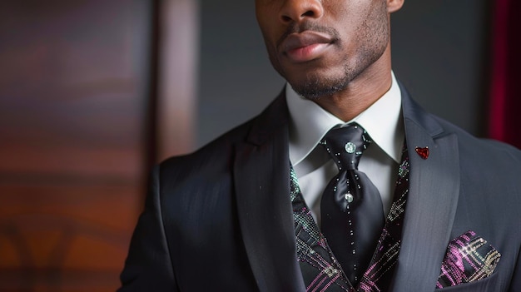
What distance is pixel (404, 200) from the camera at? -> 1.38 m
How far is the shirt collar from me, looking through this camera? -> 1.43 m
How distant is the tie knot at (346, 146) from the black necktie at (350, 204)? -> 0.07 m
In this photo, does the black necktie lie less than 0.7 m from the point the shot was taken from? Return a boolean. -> False
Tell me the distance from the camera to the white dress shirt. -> 1.42 m
